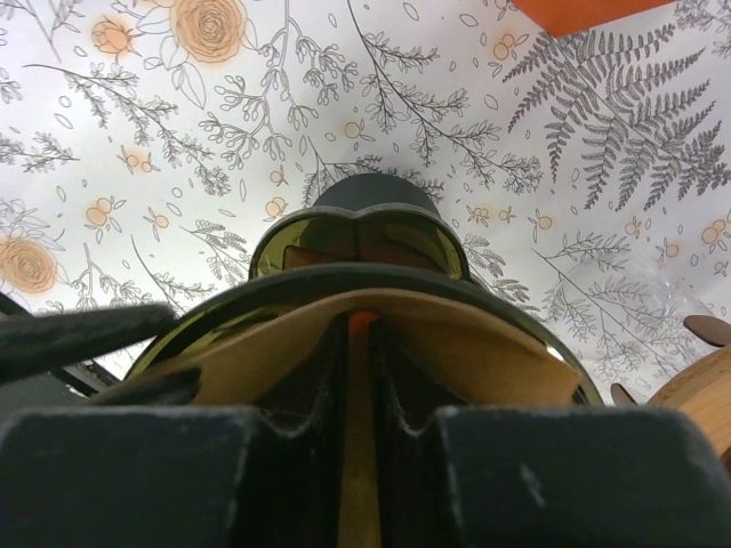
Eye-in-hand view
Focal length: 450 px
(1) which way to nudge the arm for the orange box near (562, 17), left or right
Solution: right
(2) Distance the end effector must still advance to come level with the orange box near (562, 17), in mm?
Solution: 152mm
